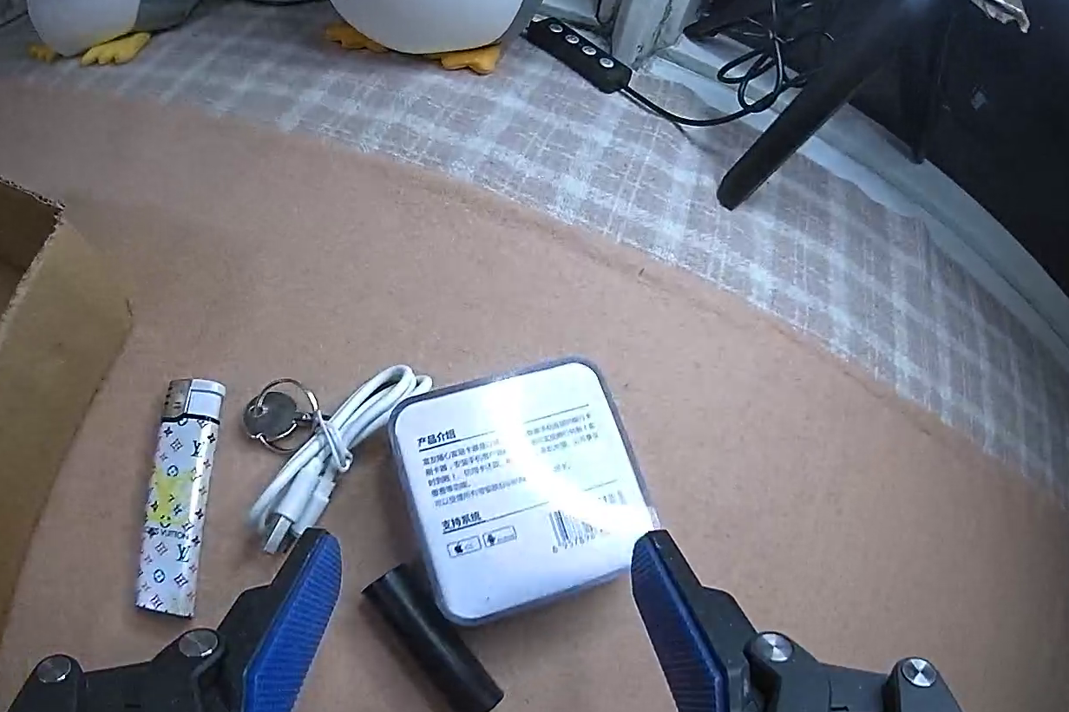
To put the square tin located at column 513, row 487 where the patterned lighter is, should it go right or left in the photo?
left
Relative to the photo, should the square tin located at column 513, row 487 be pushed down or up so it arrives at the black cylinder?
down
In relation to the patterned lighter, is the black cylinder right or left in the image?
right
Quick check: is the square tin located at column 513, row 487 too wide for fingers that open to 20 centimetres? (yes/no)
no
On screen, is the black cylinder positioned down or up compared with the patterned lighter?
down
